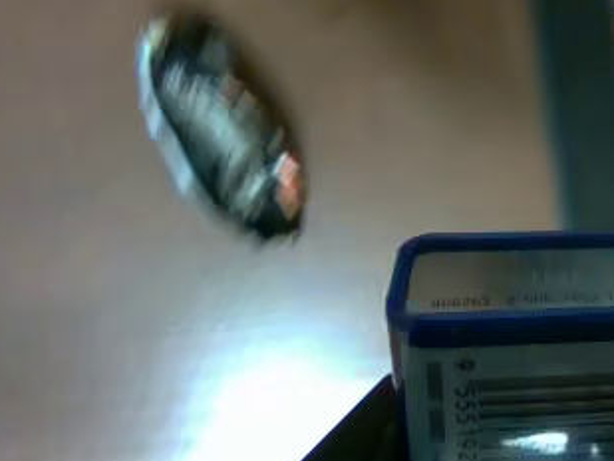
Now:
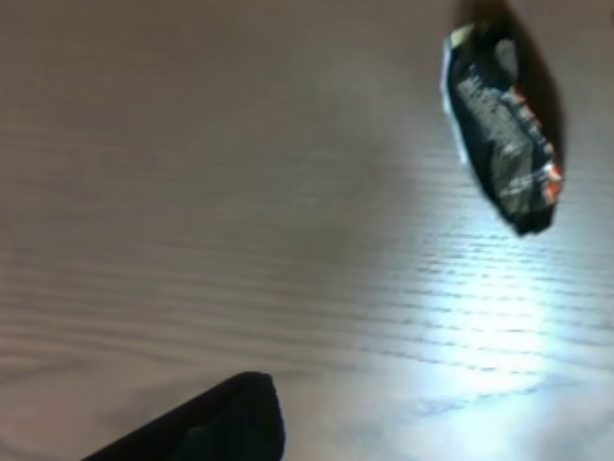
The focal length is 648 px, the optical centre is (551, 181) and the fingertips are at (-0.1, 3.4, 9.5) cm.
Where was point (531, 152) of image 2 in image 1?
[261, 149]
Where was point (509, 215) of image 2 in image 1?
[247, 220]
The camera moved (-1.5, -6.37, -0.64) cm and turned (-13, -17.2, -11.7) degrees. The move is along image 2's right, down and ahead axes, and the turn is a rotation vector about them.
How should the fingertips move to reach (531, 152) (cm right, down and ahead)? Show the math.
In image 1: (261, 149)
Lens distortion: small
Without the rotation = (261, 149) rotated by (13, 17.2, 11.7) degrees = (491, -32)
Parallax in y = -32 - 152 = -184 px
Pixels from centre = -32 - 181 = -213 px
Depth = (focal length * move down - pixels from centre * move ahead) / parallax = (648 * (-6.37) - (-213) * (-0.64)) / (-184) = (-4127.76 - 136.32) / (-184) = -4264.08 / (-184) = 23.2 cm
Right of the camera = (x - centre x) * depth / focal length = (531 - 551) * 23.2 / 648 = -0.7 cm
Down from the camera = (y - centre y) * depth / focal length = (152 - 181) * 23.2 / 648 = -1.0 cm
Offset = (right, down, depth) - fingertips = (-0.7, -1.0, 23.2) - (-0.1, 3.4, 9.5) = (-0.6, -4.4, 13.7) cm
Between the fingers? no
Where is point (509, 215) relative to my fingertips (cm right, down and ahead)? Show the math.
In image 1: (247, 220)
Lens distortion: small
Without the rotation = (247, 220) rotated by (13, 17.2, 11.7) degrees = (470, 35)
Parallax in y = 35 - 215 = -180 px
Pixels from centre = 35 - 181 = -146 px
Depth = (focal length * move down - pixels from centre * move ahead) / parallax = (648 * (-6.37) - (-146) * (-0.64)) / (-180) = (-4127.76 - 93.44) / (-180) = -4221.2 / (-180) = 23.5 cm
Right of the camera = (x - centre x) * depth / focal length = (509 - 551) * 23.5 / 648 = -1.5 cm
Down from the camera = (y - centre y) * depth / focal length = (215 - 181) * 23.5 / 648 = 1.2 cm
Offset = (right, down, depth) - fingertips = (-1.5, 1.2, 23.5) - (-0.1, 3.4, 9.5) = (-1.4, -2.2, 14.0) cm
Between the fingers? no
